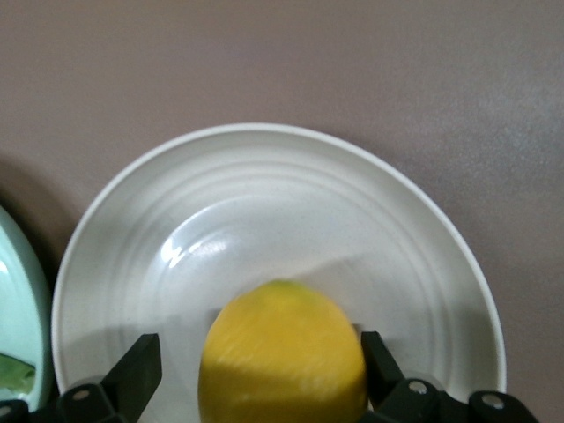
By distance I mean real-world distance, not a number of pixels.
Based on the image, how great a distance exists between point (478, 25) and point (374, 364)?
14.3 centimetres

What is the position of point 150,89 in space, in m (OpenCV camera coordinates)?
(-0.069, -0.063, 0.173)

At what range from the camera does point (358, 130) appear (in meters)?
0.154

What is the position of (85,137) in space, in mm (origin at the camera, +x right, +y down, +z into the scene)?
(-108, -41, 184)

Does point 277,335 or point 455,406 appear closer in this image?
point 455,406

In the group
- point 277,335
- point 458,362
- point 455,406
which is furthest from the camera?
point 458,362

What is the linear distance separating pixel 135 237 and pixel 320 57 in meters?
0.125

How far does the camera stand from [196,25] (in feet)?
0.544

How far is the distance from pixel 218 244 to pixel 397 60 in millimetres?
119

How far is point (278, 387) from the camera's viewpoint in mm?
118

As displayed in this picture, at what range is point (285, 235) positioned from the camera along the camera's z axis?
0.162m

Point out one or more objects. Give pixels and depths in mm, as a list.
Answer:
- lemon (282,352): 123 mm
- plate (265,202): 161 mm

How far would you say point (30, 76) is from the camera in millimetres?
190

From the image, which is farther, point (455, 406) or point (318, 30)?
point (318, 30)

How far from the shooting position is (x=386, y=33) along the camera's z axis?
14.9cm

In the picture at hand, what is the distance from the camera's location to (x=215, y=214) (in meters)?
0.168

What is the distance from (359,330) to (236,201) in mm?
85

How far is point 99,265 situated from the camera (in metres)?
0.171
